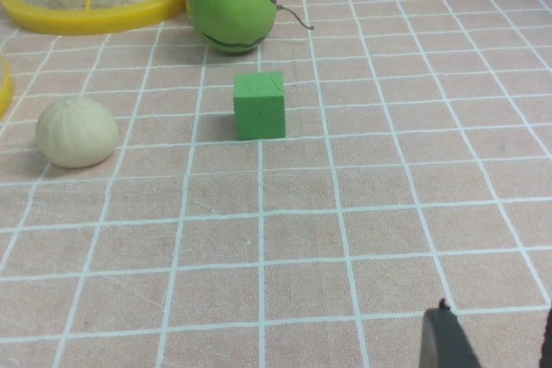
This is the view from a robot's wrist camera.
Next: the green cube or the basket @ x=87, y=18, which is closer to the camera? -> The green cube.
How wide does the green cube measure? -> 3.5 centimeters.
